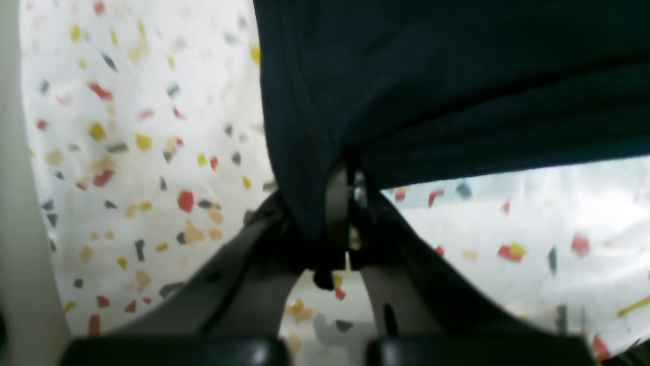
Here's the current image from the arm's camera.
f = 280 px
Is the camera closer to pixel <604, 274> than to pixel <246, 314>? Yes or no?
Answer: no
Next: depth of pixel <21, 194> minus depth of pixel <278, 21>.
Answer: Along the optical axis, pixel <21, 194> is offset behind pixel <278, 21> by 5.1 centimetres.
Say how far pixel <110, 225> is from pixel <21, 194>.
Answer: The vector from pixel <110, 225> to pixel <21, 194> has a length of 8.7 centimetres.
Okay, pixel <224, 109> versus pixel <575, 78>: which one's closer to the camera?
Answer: In the depth comparison of pixel <224, 109> and pixel <575, 78>, the closer one is pixel <575, 78>.
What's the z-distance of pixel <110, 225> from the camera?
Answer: The camera is separated from pixel <110, 225> by 19.7 centimetres.
